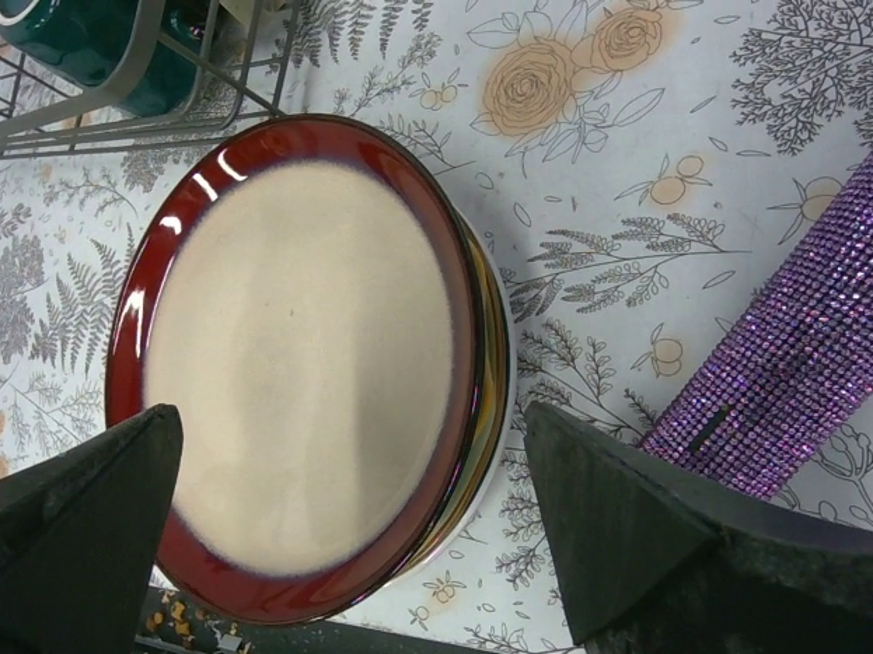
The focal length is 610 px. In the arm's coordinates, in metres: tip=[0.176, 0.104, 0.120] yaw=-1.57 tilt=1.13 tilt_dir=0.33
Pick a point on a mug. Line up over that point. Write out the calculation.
Mug: at (70, 34)
Spot straight below the gripper: (454, 421)
Offset right in the image ≈ -0.184 m
Offset up in the image ≈ 0.195 m
Image right, in the arm's axes = (cos(yaw), sin(yaw)) = (cos(-1.57), sin(-1.57)) = (0.001, -1.000)
Image up, in the arm's axes = (-sin(yaw), cos(yaw)) = (1.000, 0.001)
Move = offset right × image right + offset up × image up = -0.184 × (0.001, -1.000) + 0.195 × (1.000, 0.001) = (0.195, 0.184) m
New position = tip + move = (0.176, 0.104) + (0.195, 0.184) = (0.371, 0.288) m
Distance to move = √(0.195² + 0.184²) = 0.268 m
Already lined up (within 0.02 m)? 0.268 ≥ 0.02, so no
